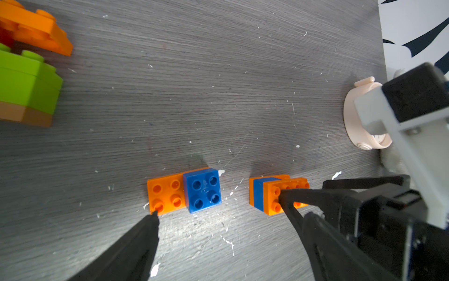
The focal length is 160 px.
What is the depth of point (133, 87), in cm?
15.3
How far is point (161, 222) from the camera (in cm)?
15.5
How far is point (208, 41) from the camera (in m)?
0.193
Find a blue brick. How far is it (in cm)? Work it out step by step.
Pixel: (201, 182)
Endpoints: (184, 193), (219, 187)
Apparent span = √((219 − 184)² + (193 − 187)²) = 36 px
Actual span ≈ 3.3 cm
Distance from the camera = focal length × actual span ÷ apparent span = 160 × 3.3 ÷ 36 = 14.7 cm
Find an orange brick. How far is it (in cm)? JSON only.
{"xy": [273, 187], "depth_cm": 16.7}
